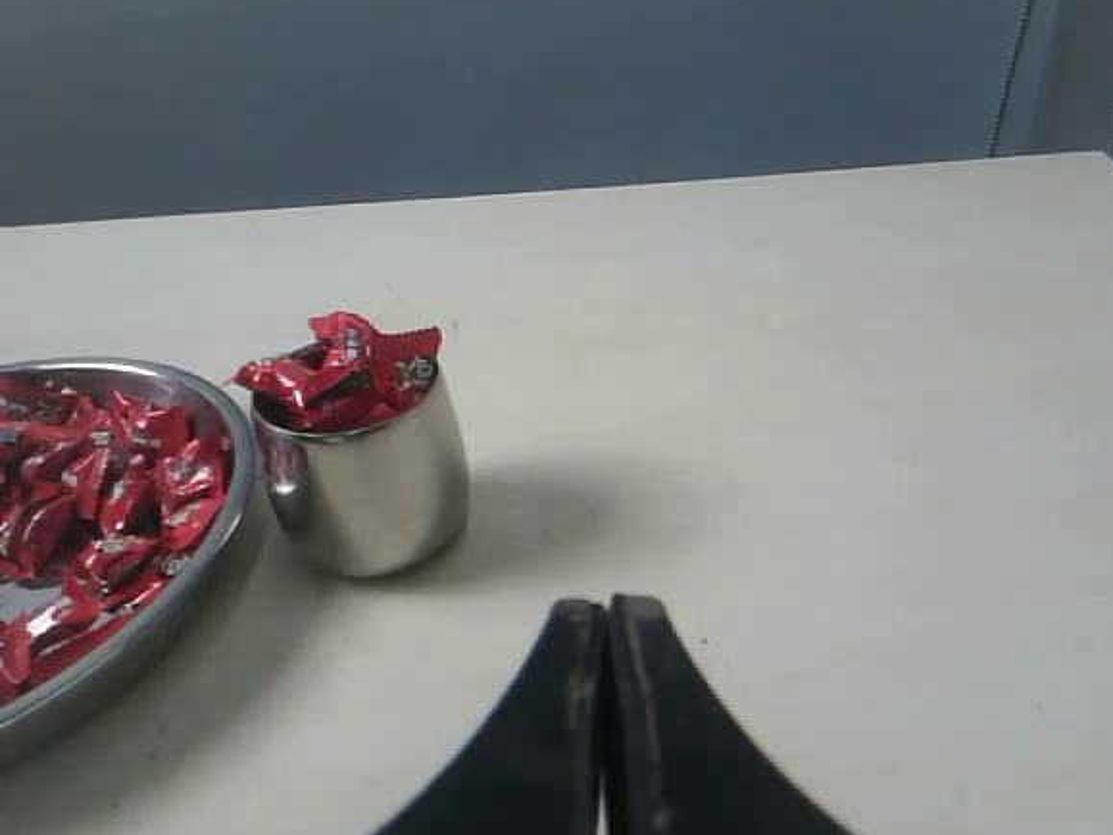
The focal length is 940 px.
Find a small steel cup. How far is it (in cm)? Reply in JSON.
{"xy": [370, 501], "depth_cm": 33.5}
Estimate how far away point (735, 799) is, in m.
0.074
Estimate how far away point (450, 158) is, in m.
0.942
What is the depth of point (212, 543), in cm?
33.5
